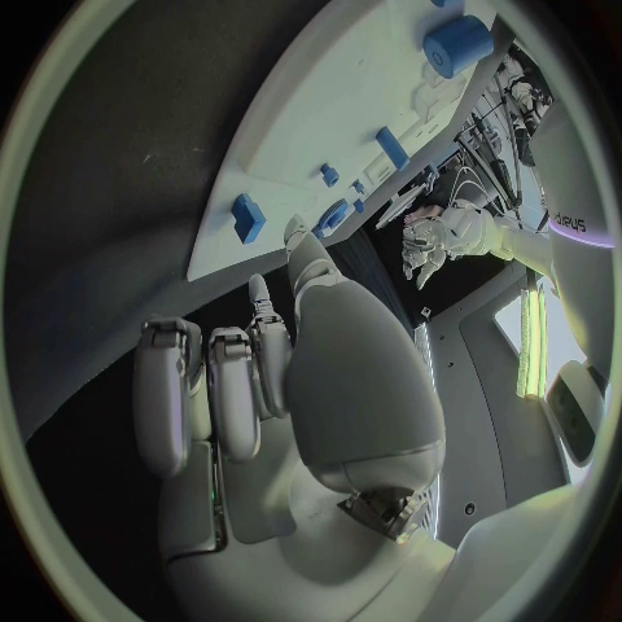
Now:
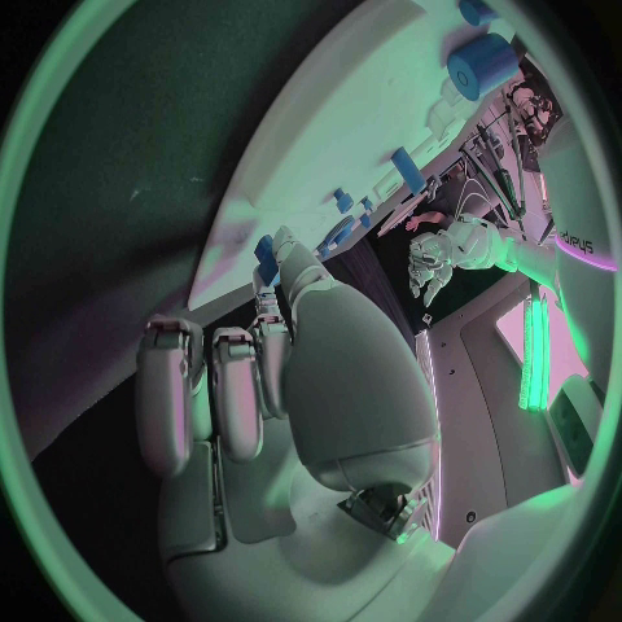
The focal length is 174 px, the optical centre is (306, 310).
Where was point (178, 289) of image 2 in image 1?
[177, 257]
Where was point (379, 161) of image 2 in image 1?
[364, 140]
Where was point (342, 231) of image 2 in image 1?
[335, 214]
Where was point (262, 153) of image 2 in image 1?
[254, 126]
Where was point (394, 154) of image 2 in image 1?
[378, 133]
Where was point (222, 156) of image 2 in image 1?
[220, 130]
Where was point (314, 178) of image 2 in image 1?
[300, 150]
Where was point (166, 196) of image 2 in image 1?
[172, 162]
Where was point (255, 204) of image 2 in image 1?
[248, 171]
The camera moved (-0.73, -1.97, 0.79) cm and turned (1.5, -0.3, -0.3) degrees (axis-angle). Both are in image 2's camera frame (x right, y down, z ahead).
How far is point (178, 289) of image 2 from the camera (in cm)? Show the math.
In image 1: (177, 257)
Lens distortion: too large to triangulate
Estimated depth ≈ 11.2 cm
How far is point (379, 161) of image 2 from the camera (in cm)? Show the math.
In image 1: (364, 140)
Lens distortion: too large to triangulate
Estimated depth ≈ 11.8 cm
